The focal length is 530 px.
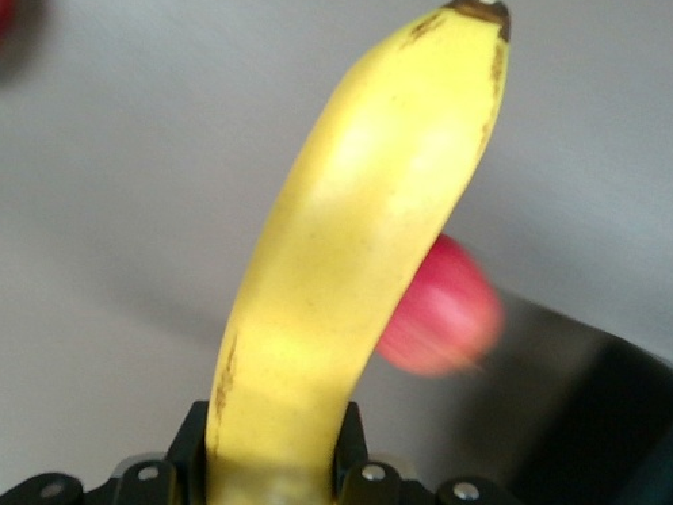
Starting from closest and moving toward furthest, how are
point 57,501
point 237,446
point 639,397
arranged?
point 57,501 < point 237,446 < point 639,397

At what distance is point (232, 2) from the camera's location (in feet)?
0.982

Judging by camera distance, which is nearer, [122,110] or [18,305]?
[122,110]

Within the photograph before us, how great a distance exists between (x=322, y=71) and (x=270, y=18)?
43 millimetres

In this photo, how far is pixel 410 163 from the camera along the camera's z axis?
0.347 ft

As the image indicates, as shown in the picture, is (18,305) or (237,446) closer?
(237,446)

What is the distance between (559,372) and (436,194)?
0.939 feet

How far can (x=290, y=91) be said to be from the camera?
1.018ft

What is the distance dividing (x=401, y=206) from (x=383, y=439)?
292 millimetres

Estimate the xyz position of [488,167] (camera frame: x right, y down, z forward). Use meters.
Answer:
(0.090, -0.051, 0.320)

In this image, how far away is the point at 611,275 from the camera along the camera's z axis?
334 mm

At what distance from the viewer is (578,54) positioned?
304 millimetres

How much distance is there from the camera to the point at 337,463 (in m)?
0.130

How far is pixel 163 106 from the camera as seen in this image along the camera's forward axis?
0.313 metres

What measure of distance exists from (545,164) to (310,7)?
16.6cm

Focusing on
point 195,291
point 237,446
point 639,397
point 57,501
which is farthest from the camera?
point 195,291

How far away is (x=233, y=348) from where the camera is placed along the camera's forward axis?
4.89 inches

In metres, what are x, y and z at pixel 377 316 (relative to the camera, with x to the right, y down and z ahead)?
(0.009, 0.014, 0.120)

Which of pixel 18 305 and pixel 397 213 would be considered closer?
pixel 397 213

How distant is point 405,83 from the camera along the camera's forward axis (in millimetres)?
105

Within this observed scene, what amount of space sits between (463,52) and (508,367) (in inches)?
11.24

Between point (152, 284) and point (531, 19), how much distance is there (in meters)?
0.280

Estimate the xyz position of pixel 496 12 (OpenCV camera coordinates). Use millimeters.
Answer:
(32, -49, 108)
